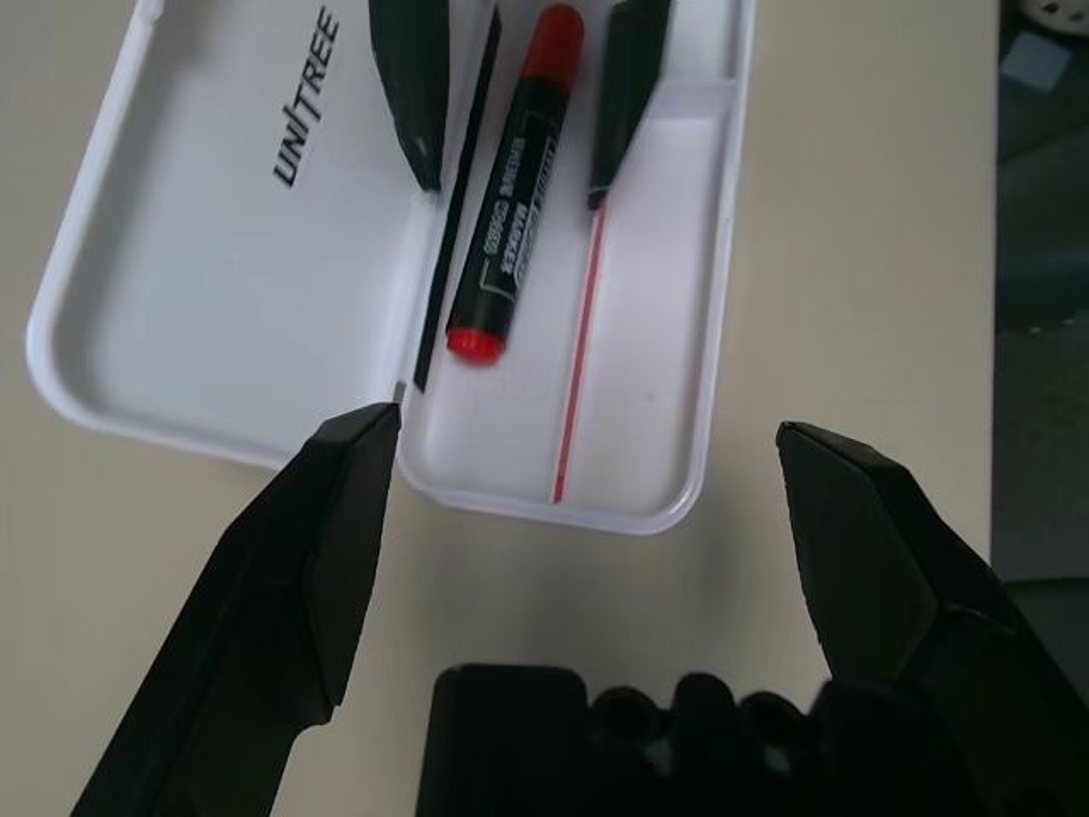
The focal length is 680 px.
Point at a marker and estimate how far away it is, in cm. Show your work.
Position in the image: (494, 276)
Endpoints: (490, 175), (545, 191)
Span in the image = √((545 - 490)² + (191 - 175)²) = 57 px
Physical span ≈ 1.8 cm
Distance from the camera = focal length × physical span / span in the image = 680 × 1.8 / 57 = 21.5 cm
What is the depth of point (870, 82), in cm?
20.6
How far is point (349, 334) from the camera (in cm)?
19.2
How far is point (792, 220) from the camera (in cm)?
20.0
